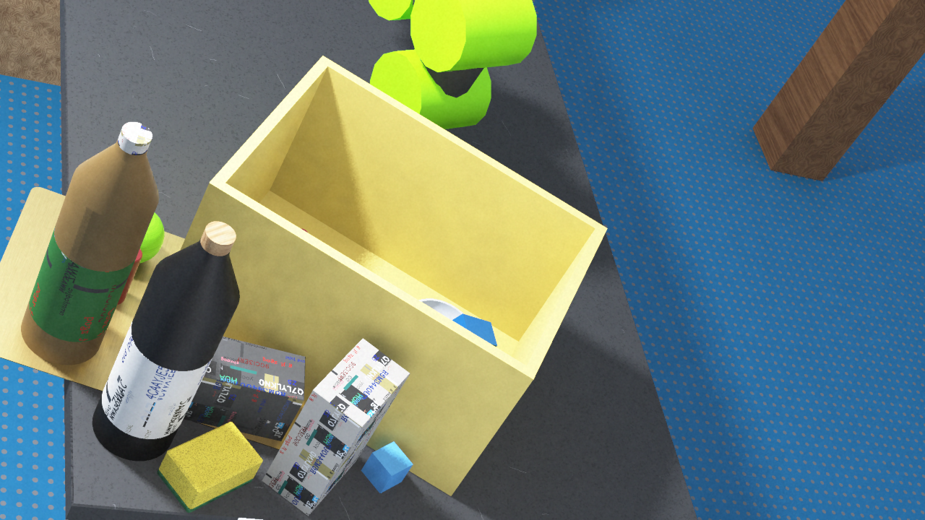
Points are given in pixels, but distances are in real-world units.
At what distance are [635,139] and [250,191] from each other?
2.40 m

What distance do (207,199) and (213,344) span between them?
0.19m

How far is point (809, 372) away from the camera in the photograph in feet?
12.38

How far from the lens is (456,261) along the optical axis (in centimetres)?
197.6

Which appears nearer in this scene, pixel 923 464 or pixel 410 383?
pixel 410 383

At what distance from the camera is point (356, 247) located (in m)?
2.01

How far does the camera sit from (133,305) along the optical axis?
1794mm

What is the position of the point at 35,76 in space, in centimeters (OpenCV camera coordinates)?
(-91.0, -39.2, 334.3)

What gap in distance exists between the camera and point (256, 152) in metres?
1.75

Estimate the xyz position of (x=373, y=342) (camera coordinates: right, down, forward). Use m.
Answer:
(-0.096, 0.090, 1.704)

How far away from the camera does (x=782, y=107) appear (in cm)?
430.1

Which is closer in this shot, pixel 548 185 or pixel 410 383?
pixel 410 383

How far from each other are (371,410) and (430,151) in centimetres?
40.8

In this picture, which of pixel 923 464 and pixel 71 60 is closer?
pixel 71 60

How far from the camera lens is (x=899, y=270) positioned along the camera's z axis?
13.910ft

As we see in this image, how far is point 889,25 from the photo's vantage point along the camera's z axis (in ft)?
13.05

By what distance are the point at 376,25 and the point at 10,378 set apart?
0.99 m

